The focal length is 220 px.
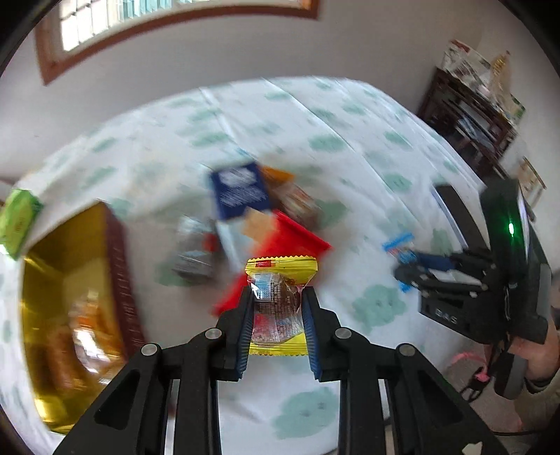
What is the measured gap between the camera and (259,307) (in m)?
0.111

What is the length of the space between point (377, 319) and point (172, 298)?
20.4cm

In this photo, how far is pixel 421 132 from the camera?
1.391 feet

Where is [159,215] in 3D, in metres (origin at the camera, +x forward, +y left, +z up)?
(0.231, 0.144, 0.027)

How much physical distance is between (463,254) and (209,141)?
14.91 inches

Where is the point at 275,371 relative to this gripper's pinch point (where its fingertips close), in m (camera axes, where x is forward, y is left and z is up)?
(0.031, 0.003, -0.080)

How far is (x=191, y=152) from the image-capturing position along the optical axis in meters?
0.293

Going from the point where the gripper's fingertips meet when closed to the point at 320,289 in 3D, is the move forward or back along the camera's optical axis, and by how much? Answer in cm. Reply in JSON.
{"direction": "forward", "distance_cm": 7.2}

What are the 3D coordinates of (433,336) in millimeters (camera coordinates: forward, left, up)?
(179, -175, -111)

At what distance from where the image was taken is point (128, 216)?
227mm

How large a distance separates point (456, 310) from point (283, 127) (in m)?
0.357

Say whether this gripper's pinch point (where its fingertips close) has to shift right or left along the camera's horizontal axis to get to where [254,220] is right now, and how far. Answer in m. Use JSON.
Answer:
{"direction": "left", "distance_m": 0.023}

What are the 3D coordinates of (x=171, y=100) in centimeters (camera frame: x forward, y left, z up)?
(40.0, 26.2, 33.4)

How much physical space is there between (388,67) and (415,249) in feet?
5.834

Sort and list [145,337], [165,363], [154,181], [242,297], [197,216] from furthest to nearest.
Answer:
1. [154,181]
2. [197,216]
3. [145,337]
4. [242,297]
5. [165,363]

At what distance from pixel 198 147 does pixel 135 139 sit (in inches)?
6.12

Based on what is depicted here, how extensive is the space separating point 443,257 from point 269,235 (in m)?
0.185

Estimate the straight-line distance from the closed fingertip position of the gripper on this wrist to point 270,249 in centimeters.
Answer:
6.1

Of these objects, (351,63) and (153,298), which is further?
(351,63)

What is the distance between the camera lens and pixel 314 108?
0.397 m

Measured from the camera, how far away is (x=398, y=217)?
0.260 metres

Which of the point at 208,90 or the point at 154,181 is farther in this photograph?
the point at 208,90

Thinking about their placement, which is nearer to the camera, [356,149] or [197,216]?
[197,216]

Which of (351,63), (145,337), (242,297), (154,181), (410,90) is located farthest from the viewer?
(410,90)

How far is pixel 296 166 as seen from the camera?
0.947ft

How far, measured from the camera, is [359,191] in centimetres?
27.5

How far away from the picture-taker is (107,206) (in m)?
0.178
